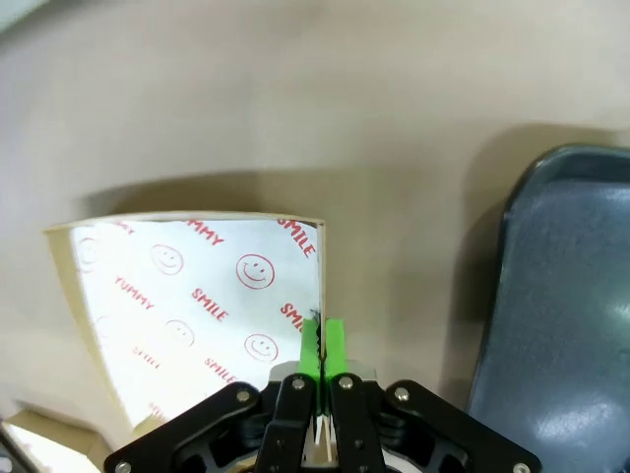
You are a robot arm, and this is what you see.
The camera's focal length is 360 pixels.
Taking depth into account, what's the distance between point (45, 169) and point (600, 71)? Answer in a sentence.

Going straight from point (45, 169) to point (600, 71) covers 10.6 inches.

Taking depth into account, what's the distance between point (271, 45) and point (556, 63)? Answer in a sentence.

Going straight from point (271, 45) to point (556, 63) covers 4.6 inches.

Taking depth into account, what's the distance between point (602, 315) and point (549, 183)? Answer in a sentence.

Going straight from point (602, 315) to point (549, 183) covers 3.8 inches.

camera to point (45, 169) longer than camera to point (271, 45)?

Yes

